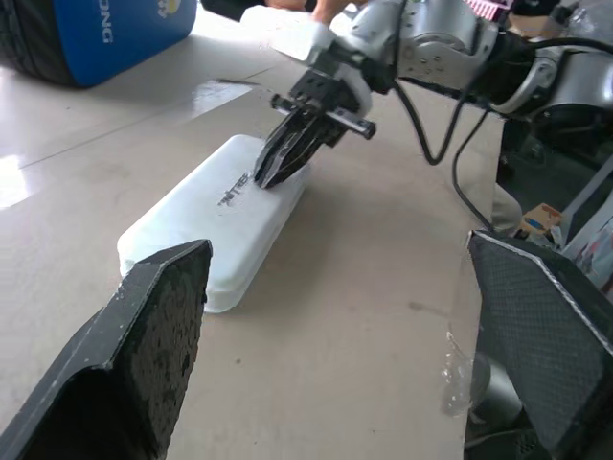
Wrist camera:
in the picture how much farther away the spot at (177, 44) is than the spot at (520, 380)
50.6cm
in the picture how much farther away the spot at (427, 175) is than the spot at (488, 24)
12.4cm
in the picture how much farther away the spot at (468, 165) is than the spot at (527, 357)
39.7cm
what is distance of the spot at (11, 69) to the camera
41.8cm
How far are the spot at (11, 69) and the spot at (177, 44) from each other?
23.7cm
